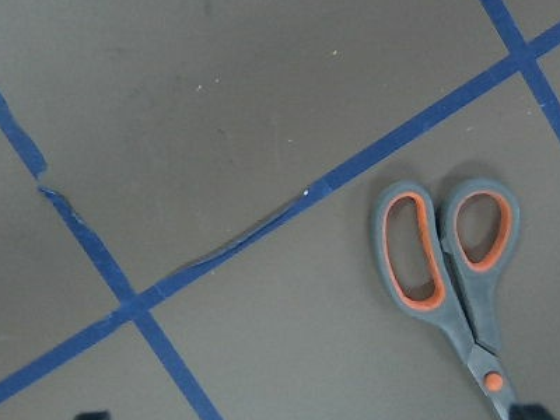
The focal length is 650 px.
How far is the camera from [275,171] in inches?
12.99

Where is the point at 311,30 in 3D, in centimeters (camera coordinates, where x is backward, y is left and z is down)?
(-32.1, -1.6, -9.0)

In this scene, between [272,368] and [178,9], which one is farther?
[272,368]

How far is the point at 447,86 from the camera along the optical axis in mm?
332

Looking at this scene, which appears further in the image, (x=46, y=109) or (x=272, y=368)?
(x=272, y=368)

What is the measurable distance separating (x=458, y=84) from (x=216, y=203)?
137mm

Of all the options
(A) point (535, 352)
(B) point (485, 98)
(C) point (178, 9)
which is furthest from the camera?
(A) point (535, 352)

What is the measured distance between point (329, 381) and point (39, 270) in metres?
0.161

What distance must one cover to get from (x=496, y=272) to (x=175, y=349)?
0.558 ft

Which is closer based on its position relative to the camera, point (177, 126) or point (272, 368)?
point (177, 126)

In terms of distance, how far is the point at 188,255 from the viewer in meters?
0.332

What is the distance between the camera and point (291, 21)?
32.0cm

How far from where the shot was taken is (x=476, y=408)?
35.9 centimetres

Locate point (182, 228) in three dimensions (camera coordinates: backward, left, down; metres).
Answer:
(-0.330, 0.049, 0.010)

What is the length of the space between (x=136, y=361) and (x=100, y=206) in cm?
8.3

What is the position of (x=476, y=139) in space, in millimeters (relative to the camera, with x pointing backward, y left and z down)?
(-338, -101, -37)

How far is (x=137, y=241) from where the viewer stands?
12.92 inches

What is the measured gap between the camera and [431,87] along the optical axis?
331 millimetres

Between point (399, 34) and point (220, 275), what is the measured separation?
0.152m

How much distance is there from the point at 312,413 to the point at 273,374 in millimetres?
31

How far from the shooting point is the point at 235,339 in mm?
341

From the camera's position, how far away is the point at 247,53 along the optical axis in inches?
12.60

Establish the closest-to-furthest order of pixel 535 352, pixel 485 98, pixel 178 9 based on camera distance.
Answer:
pixel 178 9
pixel 485 98
pixel 535 352
